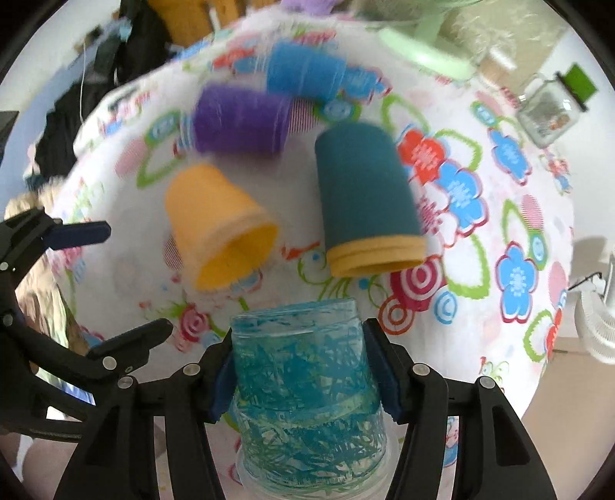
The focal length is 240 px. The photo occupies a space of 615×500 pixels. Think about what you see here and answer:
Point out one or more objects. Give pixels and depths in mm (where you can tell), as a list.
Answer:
- yellow cup [223, 227]: 111 mm
- dark teal cup [365, 192]: 132 mm
- purple cup [242, 119]: 147 mm
- clear cup [308, 392]
- blue cup [304, 73]: 165 mm

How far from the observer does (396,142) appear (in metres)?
0.197

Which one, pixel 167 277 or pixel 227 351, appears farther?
pixel 167 277

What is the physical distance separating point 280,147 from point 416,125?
15.4 centimetres

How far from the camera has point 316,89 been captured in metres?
0.182

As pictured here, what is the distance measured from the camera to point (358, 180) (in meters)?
0.135

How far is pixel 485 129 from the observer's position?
0.668ft

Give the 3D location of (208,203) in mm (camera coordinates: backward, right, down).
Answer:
(-123, -55, -34)

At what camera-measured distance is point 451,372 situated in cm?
15.9

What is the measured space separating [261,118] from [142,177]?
0.155m

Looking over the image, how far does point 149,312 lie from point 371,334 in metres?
0.187

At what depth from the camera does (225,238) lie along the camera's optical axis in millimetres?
112

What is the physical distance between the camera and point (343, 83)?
0.214 meters

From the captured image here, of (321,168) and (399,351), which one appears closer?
(399,351)

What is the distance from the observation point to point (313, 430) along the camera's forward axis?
0.062 meters

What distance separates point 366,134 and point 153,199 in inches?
7.97

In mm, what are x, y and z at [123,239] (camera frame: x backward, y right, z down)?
(-189, -186, -24)

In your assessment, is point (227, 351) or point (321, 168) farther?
point (321, 168)
